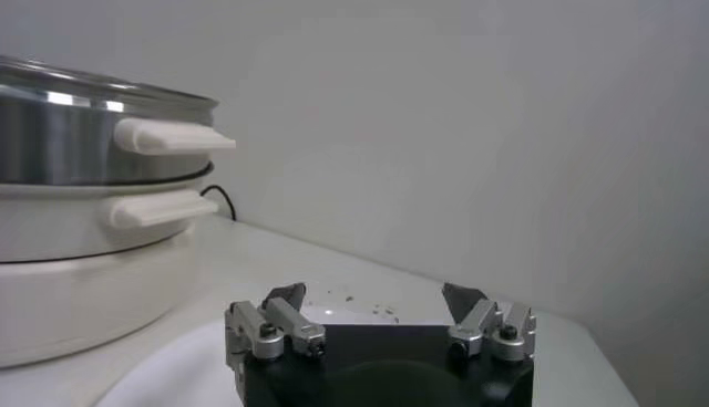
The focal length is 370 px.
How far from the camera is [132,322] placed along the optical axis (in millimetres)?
331

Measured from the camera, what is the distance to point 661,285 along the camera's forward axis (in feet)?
1.70

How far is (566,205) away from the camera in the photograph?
0.53 meters

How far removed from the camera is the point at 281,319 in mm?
161

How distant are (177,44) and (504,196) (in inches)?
24.93

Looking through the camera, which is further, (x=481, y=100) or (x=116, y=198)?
(x=481, y=100)

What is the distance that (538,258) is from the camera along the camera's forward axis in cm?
55.6

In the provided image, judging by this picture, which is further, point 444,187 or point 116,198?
point 444,187

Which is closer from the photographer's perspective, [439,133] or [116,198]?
[116,198]

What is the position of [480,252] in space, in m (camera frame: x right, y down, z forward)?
(0.192, 0.071, 0.579)

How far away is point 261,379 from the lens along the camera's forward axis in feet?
0.42

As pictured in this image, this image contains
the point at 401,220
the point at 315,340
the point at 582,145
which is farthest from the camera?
the point at 401,220

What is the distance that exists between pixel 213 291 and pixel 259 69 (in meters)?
0.40

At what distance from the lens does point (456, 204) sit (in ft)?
1.89

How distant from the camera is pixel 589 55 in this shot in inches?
19.19

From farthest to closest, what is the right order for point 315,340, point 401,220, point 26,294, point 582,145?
point 401,220 → point 582,145 → point 26,294 → point 315,340

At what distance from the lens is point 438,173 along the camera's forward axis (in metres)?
0.57

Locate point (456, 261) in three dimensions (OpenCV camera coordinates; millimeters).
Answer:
(159, 87, 592)

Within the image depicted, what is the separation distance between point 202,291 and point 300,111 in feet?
1.12

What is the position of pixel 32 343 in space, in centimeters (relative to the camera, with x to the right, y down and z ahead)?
(-24.7, 10.3, 27.6)

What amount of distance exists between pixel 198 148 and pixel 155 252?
0.11 meters

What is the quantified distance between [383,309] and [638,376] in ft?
1.35

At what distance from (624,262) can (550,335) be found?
0.15 meters
